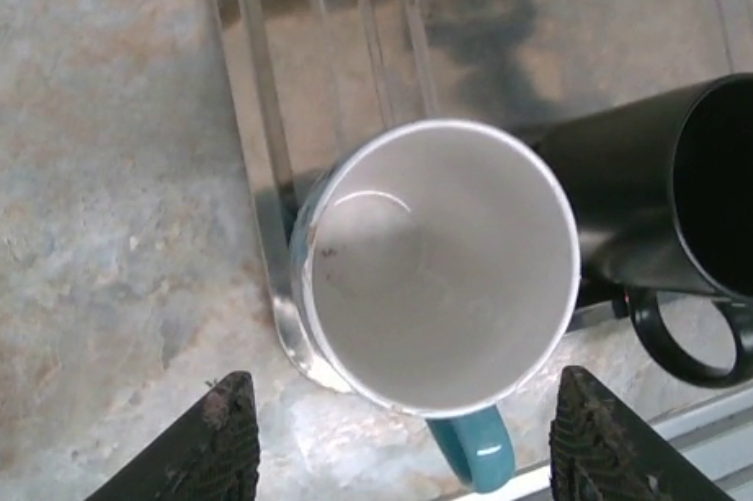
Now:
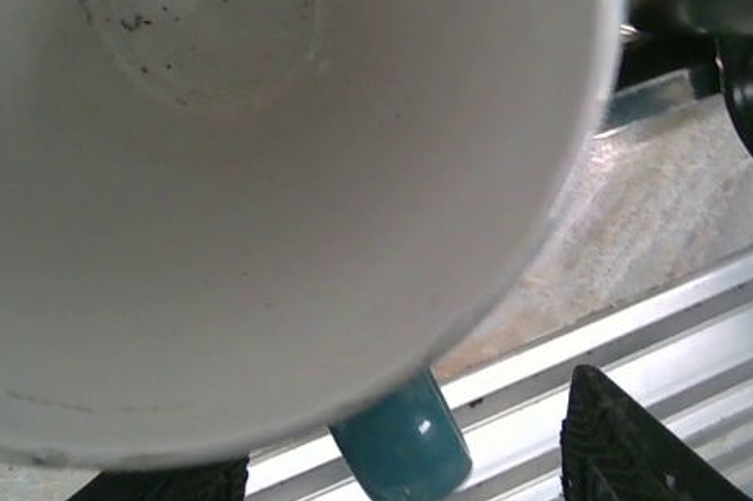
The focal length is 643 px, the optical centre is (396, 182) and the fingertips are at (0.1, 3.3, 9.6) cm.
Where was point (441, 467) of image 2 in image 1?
[496, 471]
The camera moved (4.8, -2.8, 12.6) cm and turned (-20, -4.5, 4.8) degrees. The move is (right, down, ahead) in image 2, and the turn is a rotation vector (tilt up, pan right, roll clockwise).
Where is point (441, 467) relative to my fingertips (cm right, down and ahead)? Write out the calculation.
In image 1: (496, 471)
Lens distortion: small
Corrected for the turn = (496, 471) rotated by (20, 4.5, -4.8) degrees = (551, 221)
Parallax in y = 221 - 467 = -246 px
Pixels from centre = 221 - 182 = 39 px
Depth = (focal length × move down - pixels from centre × move ahead) / parallax = (643 × (-2.8) - 39 × 12.6) / (-246) = (-1800.4 - 491.4) / (-246) = -2291.8 / (-246) = 9.3 cm
Right of the camera = (x - centre x) × depth / focal length = (441 - 396) × 9.3 / 643 = 0.7 cm
Down from the camera = (y - centre y) × depth / focal length = (467 - 182) × 9.3 / 643 = 4.1 cm
From the fingertips = (right, down, depth) - fingertips = (0.7, 4.1, 9.3) - (0.1, 3.3, 9.6) = (0.6, 0.8, -0.3) cm
Would closing now pinch that exact spot? yes
